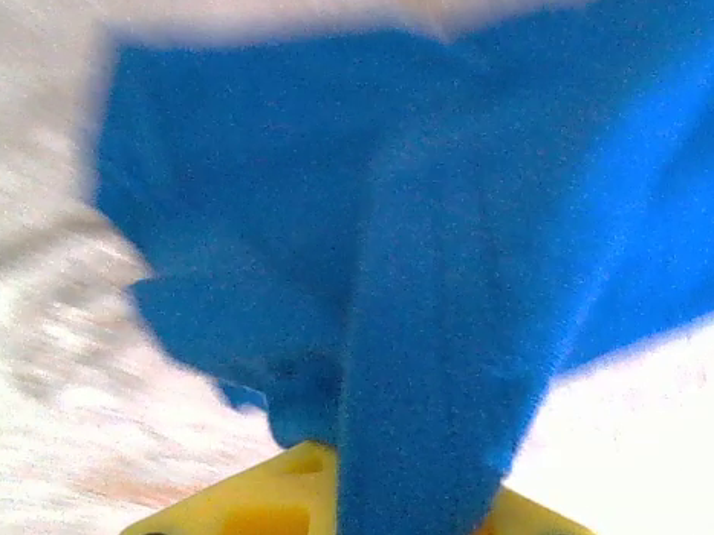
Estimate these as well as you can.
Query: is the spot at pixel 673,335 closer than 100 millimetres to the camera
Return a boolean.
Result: false
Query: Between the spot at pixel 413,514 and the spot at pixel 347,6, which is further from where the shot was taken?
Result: the spot at pixel 347,6
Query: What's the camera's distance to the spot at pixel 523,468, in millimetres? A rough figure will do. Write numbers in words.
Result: two hundred fifty-seven millimetres
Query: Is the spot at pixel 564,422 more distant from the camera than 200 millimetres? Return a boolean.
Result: true
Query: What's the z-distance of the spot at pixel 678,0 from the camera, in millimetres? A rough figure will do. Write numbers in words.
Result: two hundred forty-four millimetres
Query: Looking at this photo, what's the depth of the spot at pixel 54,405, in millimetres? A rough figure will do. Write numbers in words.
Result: two hundred sixty-four millimetres
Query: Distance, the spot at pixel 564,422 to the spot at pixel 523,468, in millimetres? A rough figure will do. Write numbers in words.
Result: twenty-six millimetres
